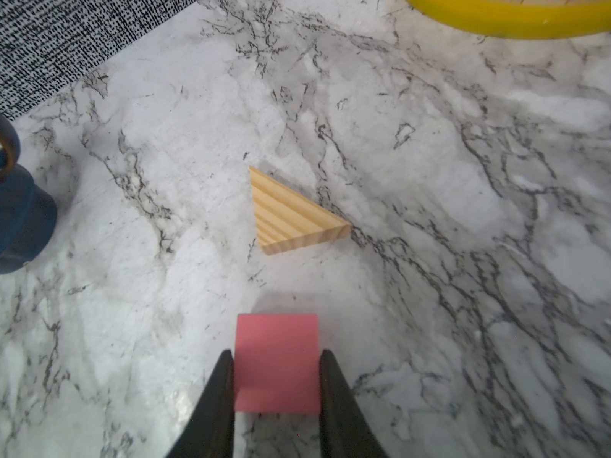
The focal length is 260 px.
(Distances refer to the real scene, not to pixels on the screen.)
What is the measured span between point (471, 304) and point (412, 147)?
0.233 feet

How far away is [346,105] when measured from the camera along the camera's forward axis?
14.7cm

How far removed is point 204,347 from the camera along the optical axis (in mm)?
109

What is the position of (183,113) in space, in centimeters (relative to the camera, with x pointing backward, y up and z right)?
(-16.0, 7.2, -8.1)

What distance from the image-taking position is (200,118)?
0.16 m

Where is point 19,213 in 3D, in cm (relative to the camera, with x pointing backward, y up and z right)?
(-11.9, 0.7, -14.9)

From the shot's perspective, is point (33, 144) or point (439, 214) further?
point (33, 144)

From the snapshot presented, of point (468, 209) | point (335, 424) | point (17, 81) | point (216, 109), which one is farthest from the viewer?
point (17, 81)

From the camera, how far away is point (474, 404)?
0.10 metres

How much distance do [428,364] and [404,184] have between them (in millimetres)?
71

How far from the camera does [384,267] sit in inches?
4.48

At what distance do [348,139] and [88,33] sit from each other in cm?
28.3

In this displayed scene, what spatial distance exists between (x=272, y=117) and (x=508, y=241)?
5.00 inches

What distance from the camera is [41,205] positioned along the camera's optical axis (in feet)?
0.43

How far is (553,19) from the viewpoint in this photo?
13.8 cm

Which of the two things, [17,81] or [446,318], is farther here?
[17,81]

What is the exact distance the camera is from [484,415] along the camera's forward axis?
0.310 feet

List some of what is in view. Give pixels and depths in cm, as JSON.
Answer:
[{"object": "pink block", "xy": [277, 337], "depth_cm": 9.4}, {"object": "triangle", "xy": [289, 214], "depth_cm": 11.1}]
